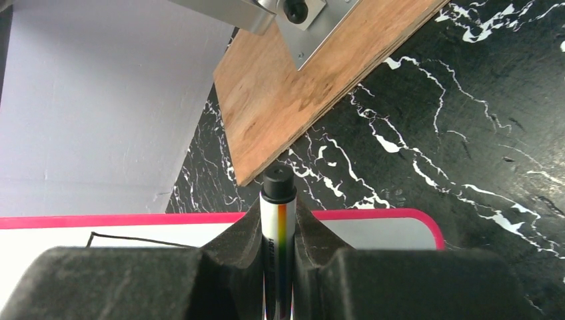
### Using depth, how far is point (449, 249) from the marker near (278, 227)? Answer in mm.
167

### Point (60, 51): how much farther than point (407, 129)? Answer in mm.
177

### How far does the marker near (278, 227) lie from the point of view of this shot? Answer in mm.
97

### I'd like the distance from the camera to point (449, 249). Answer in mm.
205

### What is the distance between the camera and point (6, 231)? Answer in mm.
141

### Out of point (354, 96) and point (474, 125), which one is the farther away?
point (354, 96)

